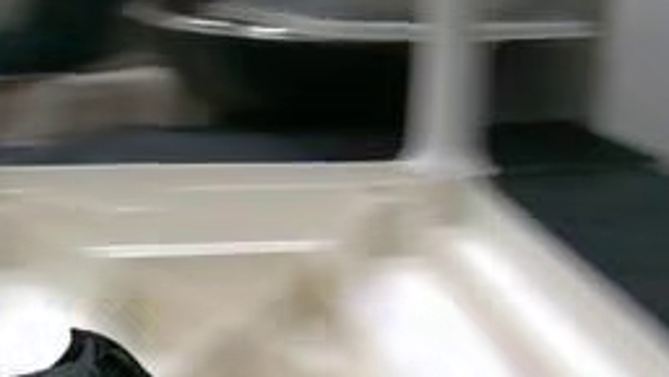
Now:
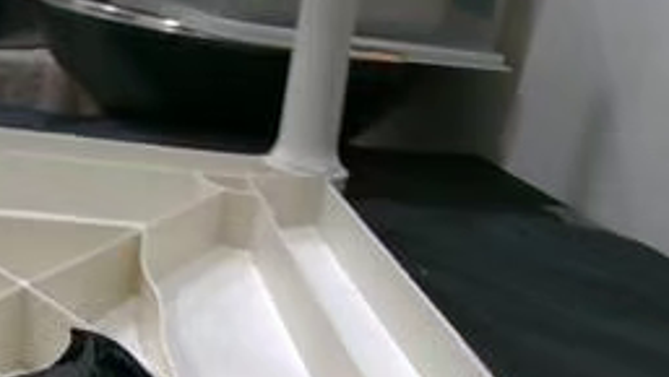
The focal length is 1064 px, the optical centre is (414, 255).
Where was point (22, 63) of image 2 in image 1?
[138, 82]
